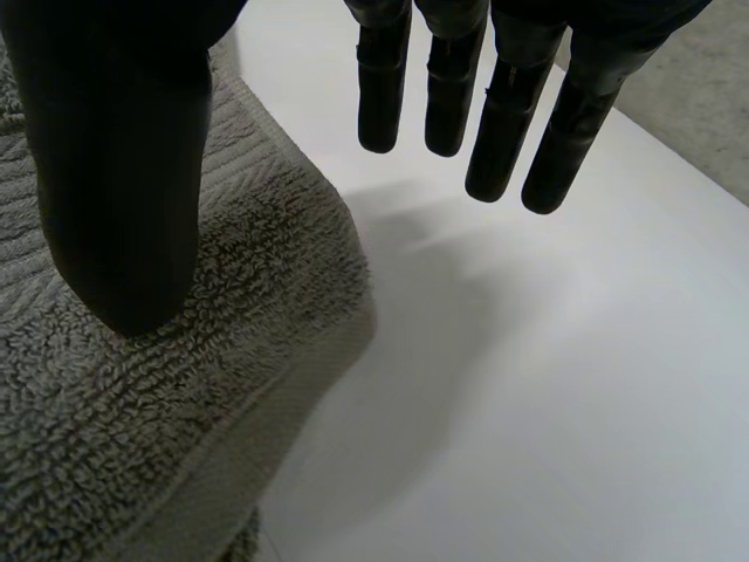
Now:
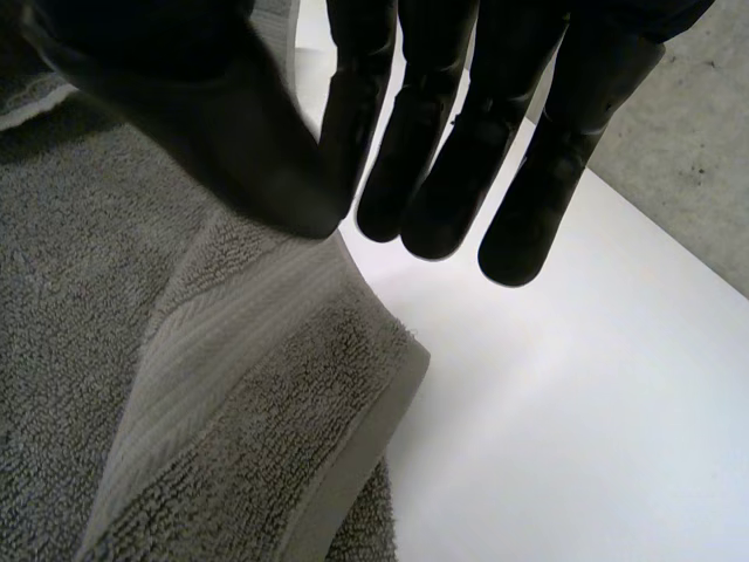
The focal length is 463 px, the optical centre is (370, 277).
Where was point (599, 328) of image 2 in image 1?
[644, 301]
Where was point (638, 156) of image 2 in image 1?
[686, 92]
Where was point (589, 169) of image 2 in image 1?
[622, 112]
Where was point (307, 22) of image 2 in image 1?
out of view
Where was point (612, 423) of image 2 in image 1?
[668, 433]
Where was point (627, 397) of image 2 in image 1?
[687, 395]
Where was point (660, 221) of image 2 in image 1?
[713, 174]
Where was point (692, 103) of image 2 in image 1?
out of view
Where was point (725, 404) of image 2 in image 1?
out of view
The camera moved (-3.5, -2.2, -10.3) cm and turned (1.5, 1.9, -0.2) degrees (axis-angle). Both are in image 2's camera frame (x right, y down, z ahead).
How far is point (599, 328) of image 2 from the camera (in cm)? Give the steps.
Match in image 1: (644, 301)
Lens distortion: small
Corrected for the turn = (644, 301) rotated by (-1.5, -1.9, 0.2) degrees = (624, 314)
Parallax in x = 624 − 599 = 25 px
Pixels from centre = 624 − 370 = 254 px
Depth = (focal length × move right − pixels from centre × move ahead) ÷ parallax = (463 × (-3.5) − 254 × (-10.3)) ÷ 25 = (-1620.5 − (-2616.2)) ÷ 25 = 995.7 ÷ 25 = 39.8 cm
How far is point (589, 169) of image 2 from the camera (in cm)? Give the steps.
Match in image 1: (622, 112)
Lens distortion: small
Corrected for the turn = (622, 112) rotated by (-1.5, -1.9, 0.2) degrees = (601, 129)
Parallax in y = 129 − 169 = -40 px
Pixels from centre = 129 − 277 = -148 px
Depth = (focal length × move down − pixels from centre × move ahead) ÷ parallax = (463 × (-2.2) − (-148) × (-10.3)) ÷ (-40) = (-1018.6 − 1524.4) ÷ (-40) = -2543 ÷ (-40) = 63.6 cm
